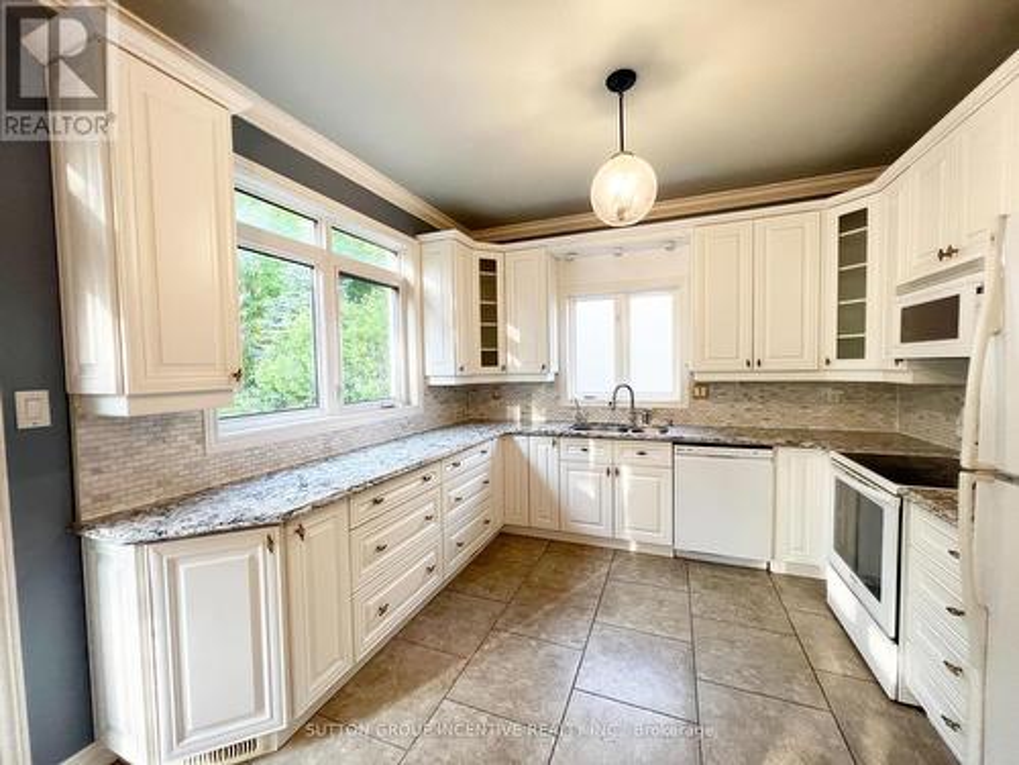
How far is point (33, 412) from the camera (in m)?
1.367
